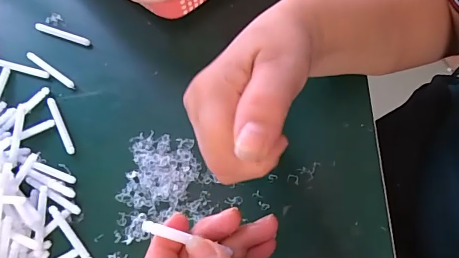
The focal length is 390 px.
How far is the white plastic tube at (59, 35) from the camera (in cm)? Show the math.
Edge pixels: (35, 25), (91, 44)
Real span ~ 5.9 cm
Apparent span = sqrt((91 - 35)**2 + (44 - 25)**2) = 59 px
Depth = focal length * real span / apparent span = 390 * 5.9 / 59 = 39.0 cm
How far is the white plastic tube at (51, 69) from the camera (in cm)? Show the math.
Edge pixels: (27, 53), (75, 88)
Real span ~ 5.8 cm
Apparent span = sqrt((75 - 27)**2 + (88 - 53)**2) = 59 px
Depth = focal length * real span / apparent span = 390 * 5.8 / 59 = 38.3 cm
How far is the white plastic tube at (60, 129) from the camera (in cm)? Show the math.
Edge pixels: (48, 97), (72, 155)
Real span ~ 5.8 cm
Apparent span = sqrt((72 - 48)**2 + (155 - 97)**2) = 63 px
Depth = focal length * real span / apparent span = 390 * 5.8 / 63 = 35.9 cm
